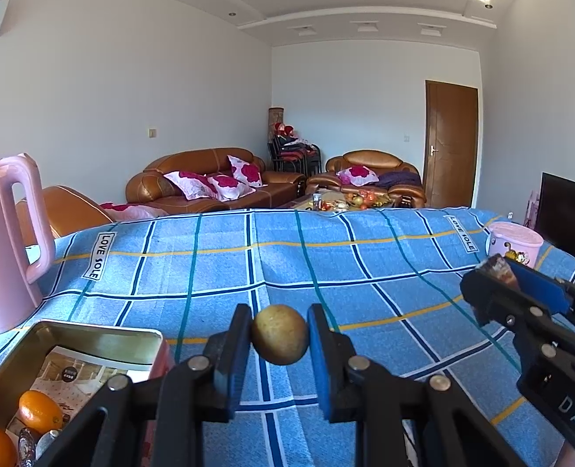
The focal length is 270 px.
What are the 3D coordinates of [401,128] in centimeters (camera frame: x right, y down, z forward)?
(177.0, -163.6, 368.0)

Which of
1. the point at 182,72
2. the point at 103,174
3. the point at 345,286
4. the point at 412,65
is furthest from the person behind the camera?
the point at 412,65

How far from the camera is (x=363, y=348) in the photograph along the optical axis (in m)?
0.226

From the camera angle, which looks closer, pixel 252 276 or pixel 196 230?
pixel 252 276

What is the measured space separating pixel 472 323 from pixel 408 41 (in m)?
4.655

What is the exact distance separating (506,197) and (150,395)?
394.5 cm

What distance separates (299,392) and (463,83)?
4.682 meters

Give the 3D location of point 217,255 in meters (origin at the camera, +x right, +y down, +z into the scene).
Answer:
(-0.097, 0.030, 0.363)

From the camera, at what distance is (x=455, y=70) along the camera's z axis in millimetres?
3027

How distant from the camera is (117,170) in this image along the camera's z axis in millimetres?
2084

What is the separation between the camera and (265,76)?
403.0 cm

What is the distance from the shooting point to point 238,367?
8.3 cm

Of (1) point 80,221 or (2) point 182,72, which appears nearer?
(1) point 80,221

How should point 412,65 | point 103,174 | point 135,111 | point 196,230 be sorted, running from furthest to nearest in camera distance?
point 412,65
point 135,111
point 103,174
point 196,230

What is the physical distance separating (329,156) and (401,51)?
2.231 m

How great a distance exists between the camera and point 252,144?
4.007 m

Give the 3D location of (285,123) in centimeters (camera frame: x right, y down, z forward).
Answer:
(-2.5, -188.4, 434.4)

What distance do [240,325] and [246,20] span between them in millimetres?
4302

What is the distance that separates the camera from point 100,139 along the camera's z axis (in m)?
1.855

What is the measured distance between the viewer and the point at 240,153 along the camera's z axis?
10.956 ft

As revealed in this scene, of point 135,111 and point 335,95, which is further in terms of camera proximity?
point 335,95

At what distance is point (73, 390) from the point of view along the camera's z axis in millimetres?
145

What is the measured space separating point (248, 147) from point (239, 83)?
102.3 centimetres
